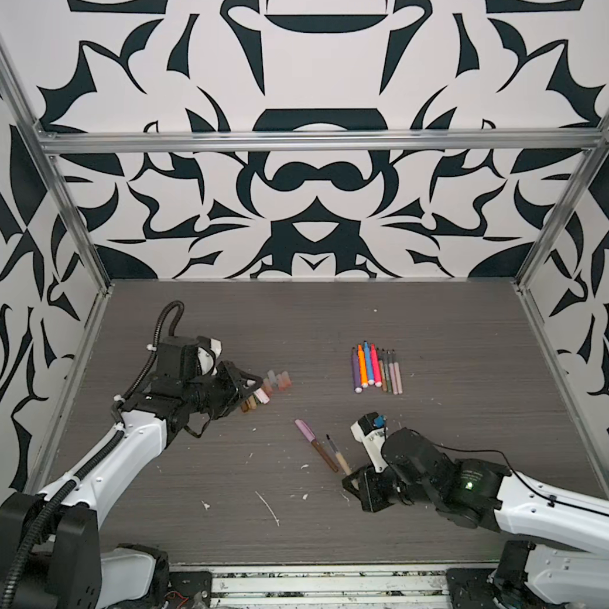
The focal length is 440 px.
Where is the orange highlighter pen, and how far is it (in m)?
(363, 376), 1.022 m
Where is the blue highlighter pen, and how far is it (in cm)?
(369, 379), 102.1 cm
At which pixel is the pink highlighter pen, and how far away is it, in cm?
(376, 378), 101.9 cm
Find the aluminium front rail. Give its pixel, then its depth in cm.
(237, 594), 76.4 cm
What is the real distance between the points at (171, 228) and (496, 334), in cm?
87.3
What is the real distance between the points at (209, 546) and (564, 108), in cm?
111.4
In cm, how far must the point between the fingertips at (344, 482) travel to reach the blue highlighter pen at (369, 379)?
29.3
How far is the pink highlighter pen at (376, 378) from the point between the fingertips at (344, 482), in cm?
29.7
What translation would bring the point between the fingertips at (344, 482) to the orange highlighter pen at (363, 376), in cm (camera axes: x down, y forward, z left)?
-16.1, 23.4, -6.9
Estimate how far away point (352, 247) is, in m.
1.19
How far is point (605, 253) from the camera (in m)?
0.96
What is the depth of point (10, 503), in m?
0.43
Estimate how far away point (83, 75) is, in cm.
85.4
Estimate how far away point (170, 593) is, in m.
0.74
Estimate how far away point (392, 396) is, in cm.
100.2
